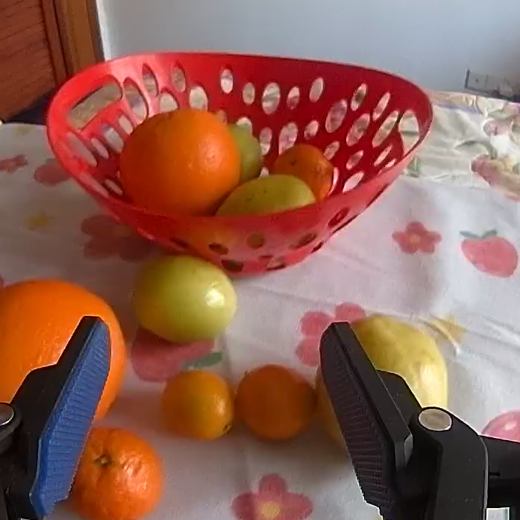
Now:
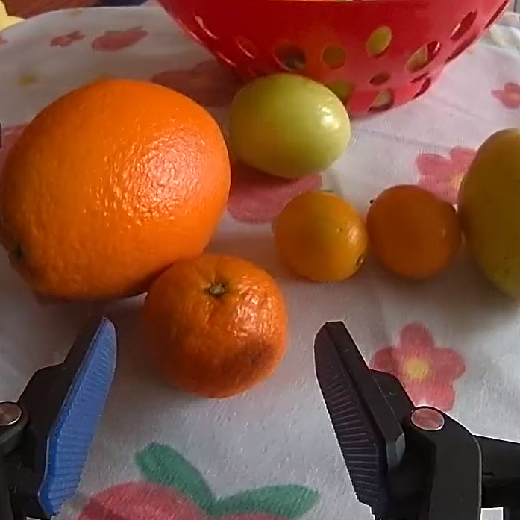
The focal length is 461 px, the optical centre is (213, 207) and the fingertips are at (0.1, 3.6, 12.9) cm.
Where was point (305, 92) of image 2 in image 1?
[194, 280]
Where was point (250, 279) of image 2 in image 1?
[128, 453]
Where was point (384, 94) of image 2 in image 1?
[276, 261]
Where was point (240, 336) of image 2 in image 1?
[119, 494]
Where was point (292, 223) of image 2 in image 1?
[171, 398]
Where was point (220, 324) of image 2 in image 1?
[105, 486]
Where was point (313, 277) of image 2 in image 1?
[191, 436]
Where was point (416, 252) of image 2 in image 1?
[275, 421]
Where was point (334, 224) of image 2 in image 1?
[203, 403]
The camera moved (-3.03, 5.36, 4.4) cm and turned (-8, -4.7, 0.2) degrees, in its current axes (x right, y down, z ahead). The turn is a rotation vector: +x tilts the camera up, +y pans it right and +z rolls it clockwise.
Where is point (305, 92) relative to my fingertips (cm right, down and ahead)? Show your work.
In image 1: (194, 280)
Lens distortion: small
Without the rotation = (194, 280) rotated by (8, 4.7, -0.2) degrees = (232, 215)
Parallax in y = 215 − 92 = 123 px
Pixels from centre = 215 − 207 = 8 px
Depth = (focal length × move down − pixels from centre × move ahead) / parallax = (461 × 5.36 − 8 × 4.4) / 123 = (2470.96 − 35.2) / 123 = 2435.76 / 123 = 19.8 cm
Right of the camera ≈ 4.1 cm
Down from the camera ≈ -5.1 cm
Offset = (right, down, depth) − fingertips = (4.1, -5.1, 19.8) − (0.1, 3.6, 12.9) = (4.0, -8.7, 6.9) cm
Is that point where the fingertips would close? no
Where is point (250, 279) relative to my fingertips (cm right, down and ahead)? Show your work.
In image 1: (128, 453)
Lens distortion: too large to triangulate
Estimated depth ≈ 13.3 cm
Right of the camera = (x − centre x) × depth / focal length = (250 − 213) × 13.3 / 461 = 1.1 cm
Down from the camera = (y − centre y) × depth / focal length = (279 − 207) × 13.3 / 461 = 2.1 cm
Offset = (right, down, depth) − fingertips = (1.1, 2.1, 13.3) − (0.1, 3.6, 12.9) = (1.0, -1.5, 0.4) cm
Is that point where the fingertips would close? maybe
